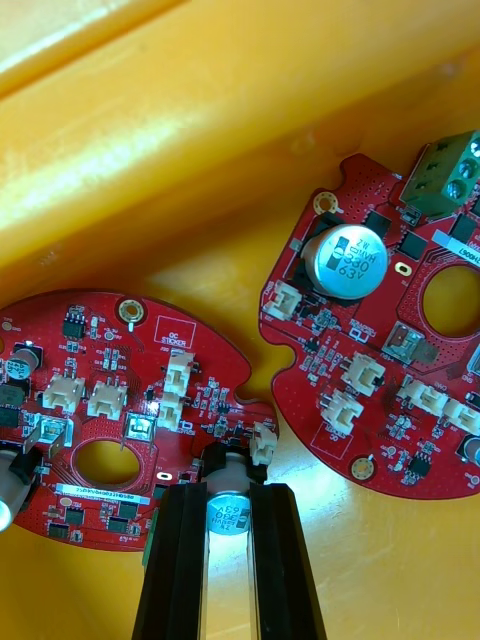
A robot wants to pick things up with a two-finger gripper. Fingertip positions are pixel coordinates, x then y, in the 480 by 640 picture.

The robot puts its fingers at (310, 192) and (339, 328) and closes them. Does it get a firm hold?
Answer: Yes

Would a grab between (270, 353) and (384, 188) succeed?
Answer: Yes

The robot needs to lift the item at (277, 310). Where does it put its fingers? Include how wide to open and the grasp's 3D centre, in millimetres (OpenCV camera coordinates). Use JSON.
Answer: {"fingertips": [[207, 225], [434, 305]], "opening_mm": 58, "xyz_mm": [22, -10, 91]}

